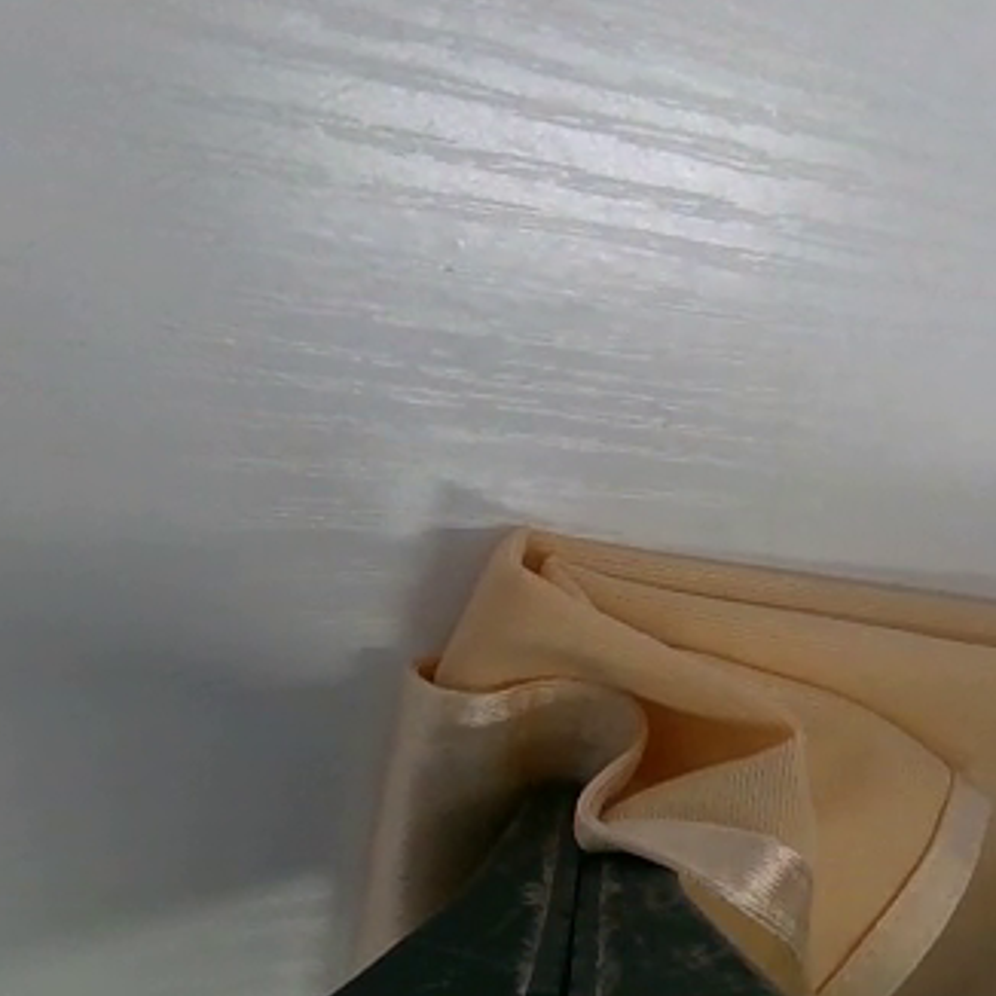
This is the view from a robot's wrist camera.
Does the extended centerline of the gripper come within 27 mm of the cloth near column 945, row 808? no
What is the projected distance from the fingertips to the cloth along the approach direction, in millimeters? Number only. 17
